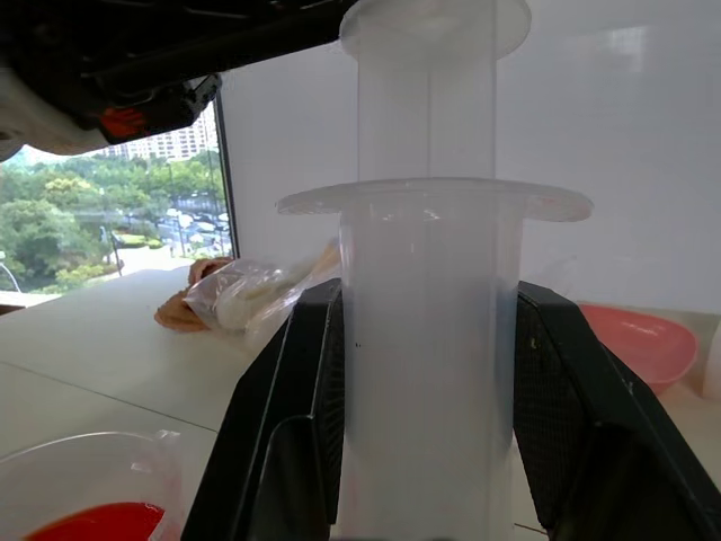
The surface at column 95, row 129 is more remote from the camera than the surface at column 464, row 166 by 5 centimeters.
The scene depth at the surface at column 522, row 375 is 8 centimeters.
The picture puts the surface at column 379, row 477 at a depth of 9 centimeters.
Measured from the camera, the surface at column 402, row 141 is 9 centimeters away.
